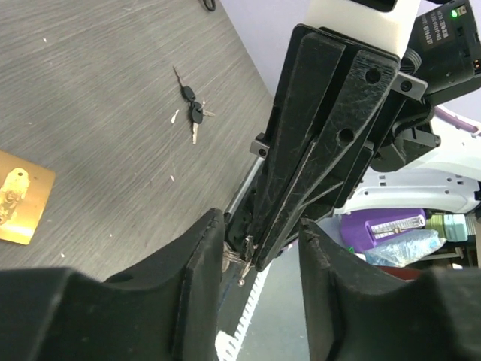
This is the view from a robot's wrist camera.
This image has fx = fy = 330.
The side of the image the key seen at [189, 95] must move toward to reach the padlock is the left.
Considering only the image's vertical axis, the way the padlock lies from the key is down.
Pushing the padlock to the key moves it, in depth from the camera, farther
